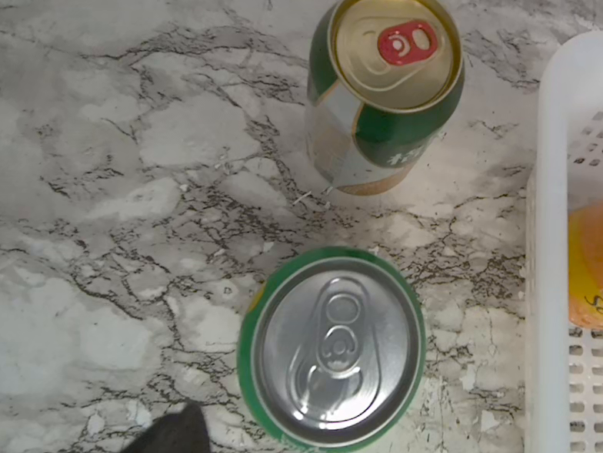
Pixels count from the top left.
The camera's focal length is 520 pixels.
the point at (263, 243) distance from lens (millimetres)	295
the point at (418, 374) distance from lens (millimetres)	179
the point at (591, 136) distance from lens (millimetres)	256
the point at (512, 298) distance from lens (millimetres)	289
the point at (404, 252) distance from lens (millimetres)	294
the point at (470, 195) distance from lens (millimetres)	299
